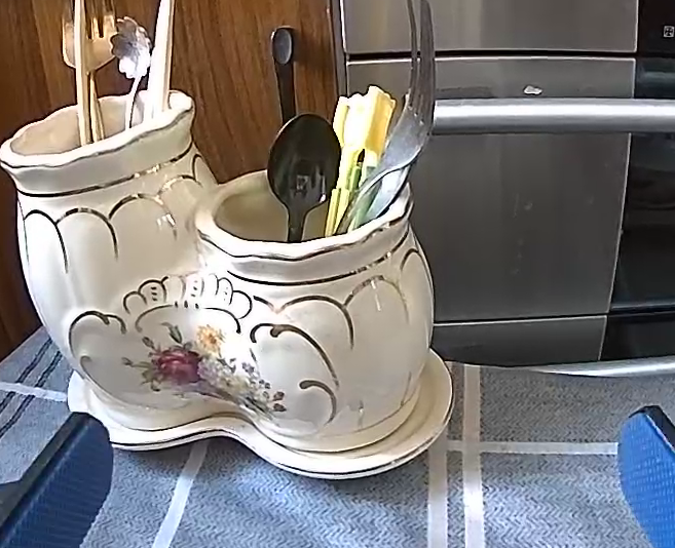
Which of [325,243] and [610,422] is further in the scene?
[610,422]

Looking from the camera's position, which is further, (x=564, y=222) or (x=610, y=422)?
(x=564, y=222)

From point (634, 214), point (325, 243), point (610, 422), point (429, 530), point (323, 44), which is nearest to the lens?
point (325, 243)

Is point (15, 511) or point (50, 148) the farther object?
point (50, 148)

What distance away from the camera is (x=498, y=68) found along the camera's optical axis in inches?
15.49

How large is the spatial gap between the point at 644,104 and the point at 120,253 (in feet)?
1.049

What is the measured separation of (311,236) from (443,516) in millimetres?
129

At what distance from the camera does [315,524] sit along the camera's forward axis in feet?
0.814

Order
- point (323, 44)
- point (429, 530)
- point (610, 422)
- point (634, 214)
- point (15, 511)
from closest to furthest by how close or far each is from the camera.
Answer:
point (15, 511)
point (429, 530)
point (610, 422)
point (323, 44)
point (634, 214)

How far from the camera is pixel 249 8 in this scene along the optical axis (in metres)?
0.385

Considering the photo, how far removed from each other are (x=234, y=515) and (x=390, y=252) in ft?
0.431

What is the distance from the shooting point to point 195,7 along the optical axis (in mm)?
387

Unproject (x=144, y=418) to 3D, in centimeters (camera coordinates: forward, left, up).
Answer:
(27.0, 8.7, -6.5)

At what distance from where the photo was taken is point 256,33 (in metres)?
0.394

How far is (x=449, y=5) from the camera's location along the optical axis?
37.5 cm

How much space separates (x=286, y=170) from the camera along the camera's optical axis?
25.5 cm

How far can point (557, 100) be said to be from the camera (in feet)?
1.195

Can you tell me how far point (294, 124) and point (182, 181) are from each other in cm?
5.0

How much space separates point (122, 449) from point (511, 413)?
190 mm

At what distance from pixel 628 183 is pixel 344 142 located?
0.887 ft

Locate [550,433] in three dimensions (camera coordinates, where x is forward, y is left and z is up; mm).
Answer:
(277, -99, -75)

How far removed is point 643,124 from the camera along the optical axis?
0.357 metres

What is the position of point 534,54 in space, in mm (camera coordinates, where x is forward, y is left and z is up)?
(387, -131, 145)
